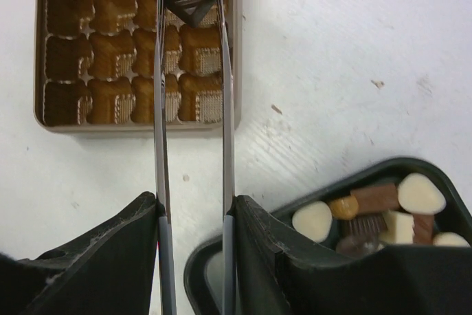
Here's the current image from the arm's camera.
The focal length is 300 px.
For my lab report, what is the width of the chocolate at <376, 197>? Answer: Best guess: 2.2 cm.
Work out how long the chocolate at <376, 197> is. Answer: Estimated 3.4 cm.
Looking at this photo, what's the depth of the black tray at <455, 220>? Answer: Somewhere near 23.9 cm.
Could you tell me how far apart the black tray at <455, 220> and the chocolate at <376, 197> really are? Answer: Estimated: 6.3 cm.
